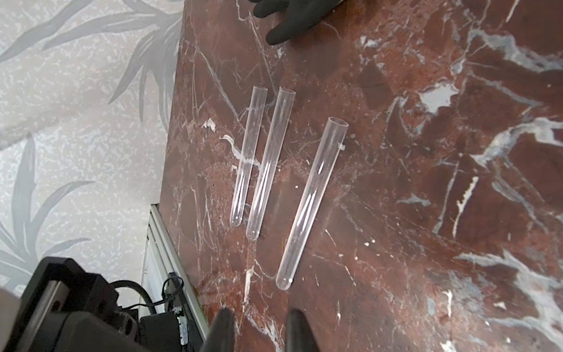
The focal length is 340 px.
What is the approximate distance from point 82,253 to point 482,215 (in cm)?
77.8

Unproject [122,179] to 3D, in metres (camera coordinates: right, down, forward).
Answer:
(-0.343, 0.004, 0.711)

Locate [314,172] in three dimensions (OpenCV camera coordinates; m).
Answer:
(0.026, -0.004, 0.276)

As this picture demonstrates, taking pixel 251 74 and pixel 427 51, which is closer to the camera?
pixel 427 51

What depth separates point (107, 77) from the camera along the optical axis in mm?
624

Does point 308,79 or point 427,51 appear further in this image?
point 308,79

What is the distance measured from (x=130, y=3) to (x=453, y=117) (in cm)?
62.5

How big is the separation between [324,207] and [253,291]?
14.4 centimetres

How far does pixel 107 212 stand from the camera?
2.373 ft

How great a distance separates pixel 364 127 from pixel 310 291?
0.133m

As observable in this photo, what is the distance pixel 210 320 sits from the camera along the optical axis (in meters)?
0.468

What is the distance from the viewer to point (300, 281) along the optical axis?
302 mm

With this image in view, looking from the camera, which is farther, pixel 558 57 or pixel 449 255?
pixel 449 255

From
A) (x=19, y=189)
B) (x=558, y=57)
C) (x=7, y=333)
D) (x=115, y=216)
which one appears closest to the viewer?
(x=7, y=333)

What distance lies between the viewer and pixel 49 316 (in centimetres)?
14.2

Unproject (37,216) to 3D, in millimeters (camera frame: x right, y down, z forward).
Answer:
(-488, 73, 656)

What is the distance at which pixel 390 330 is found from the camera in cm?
22.4

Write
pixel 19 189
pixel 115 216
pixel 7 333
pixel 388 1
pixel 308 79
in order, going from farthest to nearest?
pixel 115 216, pixel 19 189, pixel 308 79, pixel 388 1, pixel 7 333

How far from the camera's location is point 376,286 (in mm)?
232

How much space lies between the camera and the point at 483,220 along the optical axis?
0.176 meters

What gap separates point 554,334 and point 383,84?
139 millimetres

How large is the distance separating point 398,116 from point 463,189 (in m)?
0.054

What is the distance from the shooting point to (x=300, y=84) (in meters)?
0.295
